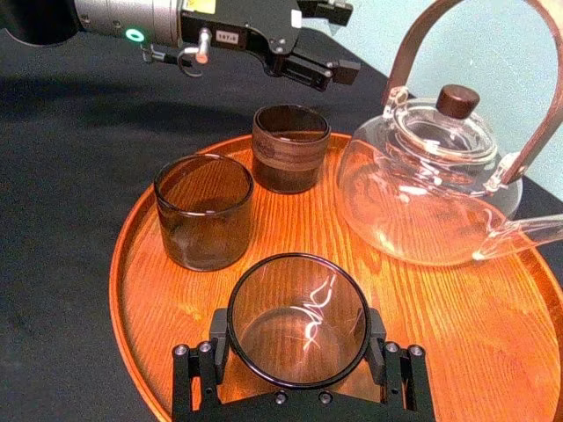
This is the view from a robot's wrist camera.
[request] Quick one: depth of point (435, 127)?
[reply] Looks like 25.2 cm.
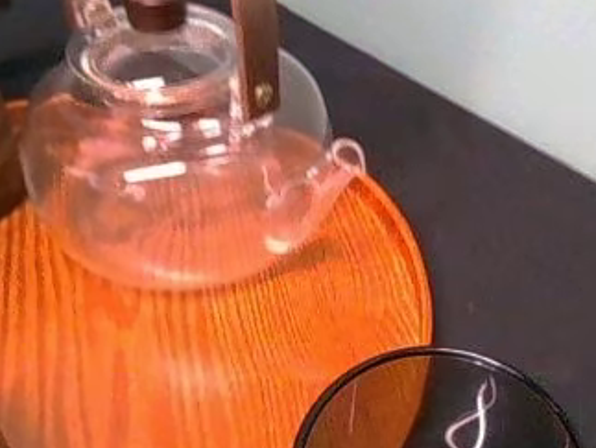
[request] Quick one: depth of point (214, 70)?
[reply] Looks like 31.9 cm.
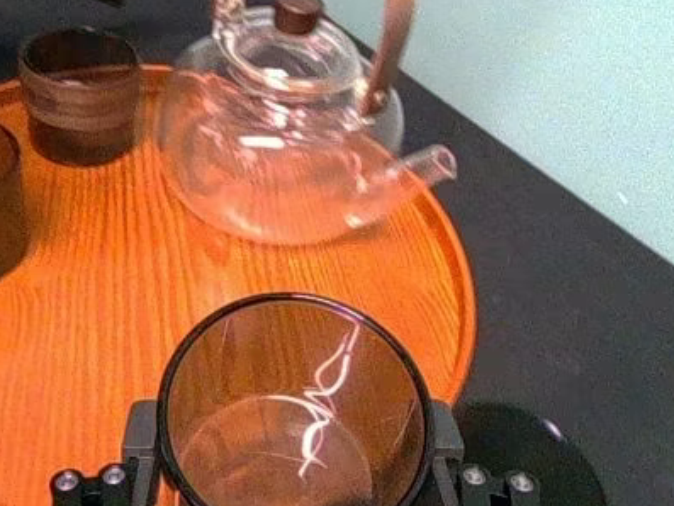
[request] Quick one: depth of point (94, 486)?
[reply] Looks like 14.9 cm.
